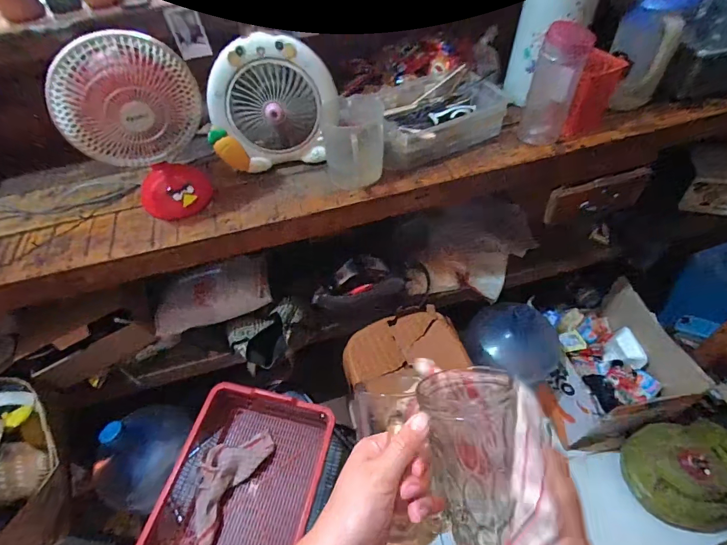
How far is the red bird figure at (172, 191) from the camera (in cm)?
82.4
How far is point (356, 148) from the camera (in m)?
0.759
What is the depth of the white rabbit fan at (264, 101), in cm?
79.4
